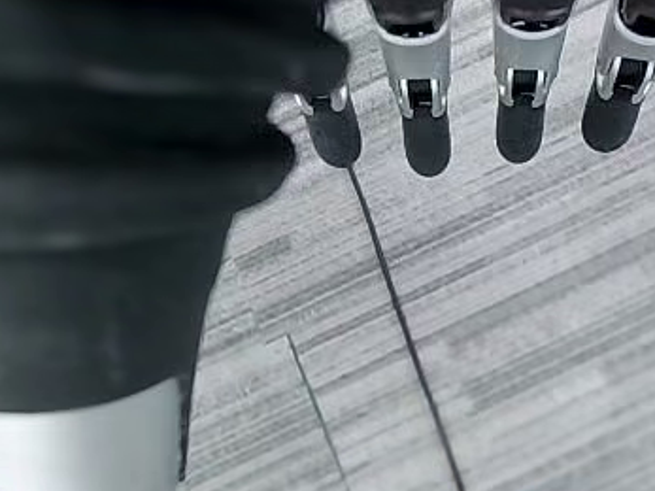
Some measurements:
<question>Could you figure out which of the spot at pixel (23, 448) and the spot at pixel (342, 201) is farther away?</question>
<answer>spot at pixel (342, 201)</answer>
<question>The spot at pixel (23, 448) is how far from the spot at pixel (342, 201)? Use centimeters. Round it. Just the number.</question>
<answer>61</answer>
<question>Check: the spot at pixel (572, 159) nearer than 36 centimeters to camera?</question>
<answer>No.</answer>
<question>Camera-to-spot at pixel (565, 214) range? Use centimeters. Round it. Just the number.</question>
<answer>61</answer>
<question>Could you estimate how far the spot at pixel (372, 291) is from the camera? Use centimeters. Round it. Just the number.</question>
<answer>63</answer>
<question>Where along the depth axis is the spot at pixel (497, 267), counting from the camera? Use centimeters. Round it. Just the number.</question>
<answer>61</answer>
